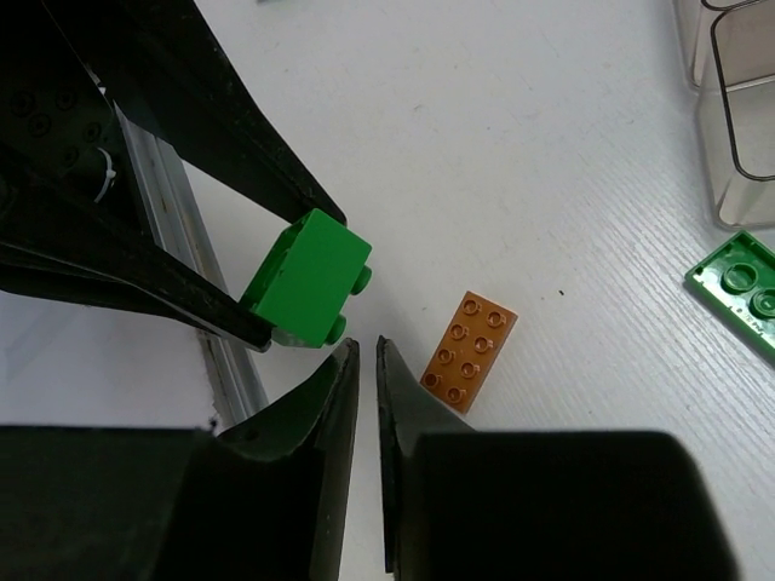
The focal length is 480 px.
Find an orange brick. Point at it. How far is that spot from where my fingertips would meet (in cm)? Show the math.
Where the fingertips would meet: pixel (367, 350), depth ~ 14.9 cm
Orange brick: pixel (470, 350), depth ~ 27.0 cm
Ahead = object depth - fingertip depth = 27.0 - 14.9 = 12.1 cm
Right of the fingertips ~ 5.3 cm
Down from the fingertips ~ 1.3 cm
Total distance = sqrt(ahead**2 + right**2 + down**2) = sqrt(12.1**2 + 5.3**2 + 1.3**2) = 13.3 cm
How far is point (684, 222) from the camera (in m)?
0.241
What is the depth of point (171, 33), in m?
0.099
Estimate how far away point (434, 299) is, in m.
0.297
